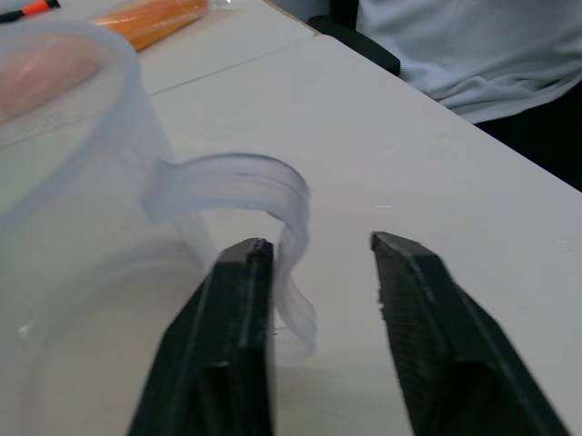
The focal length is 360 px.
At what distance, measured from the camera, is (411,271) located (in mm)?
70

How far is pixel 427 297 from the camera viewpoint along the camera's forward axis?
2.51 inches

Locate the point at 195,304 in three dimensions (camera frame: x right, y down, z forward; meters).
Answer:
(-0.017, 0.016, 0.065)

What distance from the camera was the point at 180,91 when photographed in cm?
27.4

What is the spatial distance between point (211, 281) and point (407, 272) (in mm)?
38

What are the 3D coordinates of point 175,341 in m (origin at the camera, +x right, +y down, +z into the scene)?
(-0.020, 0.022, 0.061)

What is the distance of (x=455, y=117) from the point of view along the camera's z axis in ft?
0.731

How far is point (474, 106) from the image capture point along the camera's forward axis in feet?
1.608

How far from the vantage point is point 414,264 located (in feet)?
0.234

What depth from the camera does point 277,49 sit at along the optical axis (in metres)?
0.313

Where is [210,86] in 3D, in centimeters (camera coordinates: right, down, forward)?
(-6.2, -10.0, 27.7)

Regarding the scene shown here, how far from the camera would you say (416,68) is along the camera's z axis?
517 millimetres

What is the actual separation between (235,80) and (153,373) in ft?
0.850

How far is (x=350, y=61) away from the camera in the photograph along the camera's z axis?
298 mm
